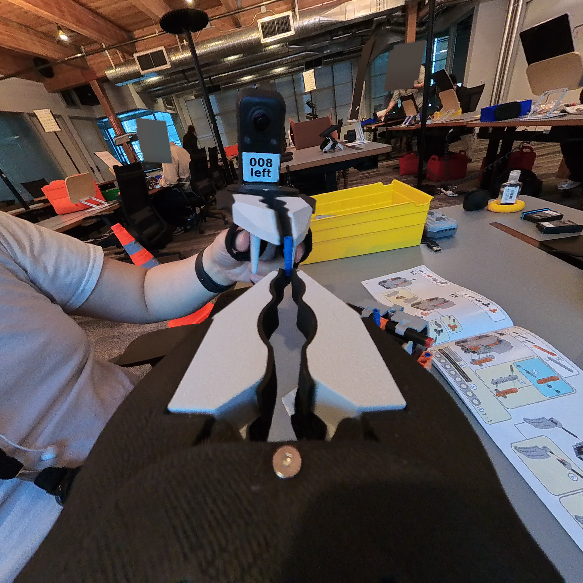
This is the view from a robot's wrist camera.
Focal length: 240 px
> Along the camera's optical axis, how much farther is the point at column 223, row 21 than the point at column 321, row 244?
444 centimeters
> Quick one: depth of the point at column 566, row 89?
164 centimeters
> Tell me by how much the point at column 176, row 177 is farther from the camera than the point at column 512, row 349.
283 centimeters
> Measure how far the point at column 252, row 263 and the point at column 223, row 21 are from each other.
739 centimeters
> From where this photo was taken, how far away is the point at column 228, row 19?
497 centimeters
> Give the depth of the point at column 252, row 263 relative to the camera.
20 centimeters
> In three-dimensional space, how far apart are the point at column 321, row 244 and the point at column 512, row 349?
35 centimeters
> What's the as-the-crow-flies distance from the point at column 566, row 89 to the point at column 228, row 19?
619 centimeters
